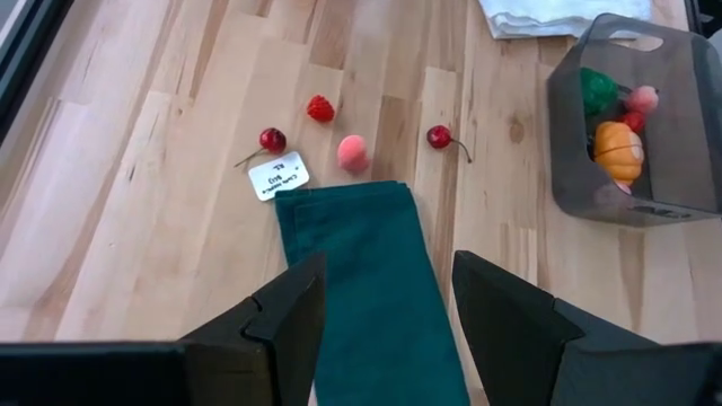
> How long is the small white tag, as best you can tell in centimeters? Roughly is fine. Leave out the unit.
5
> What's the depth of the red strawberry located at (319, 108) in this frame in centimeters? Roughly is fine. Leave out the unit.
35
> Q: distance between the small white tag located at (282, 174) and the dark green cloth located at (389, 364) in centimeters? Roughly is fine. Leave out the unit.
19
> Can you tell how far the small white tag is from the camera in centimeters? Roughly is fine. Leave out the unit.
34
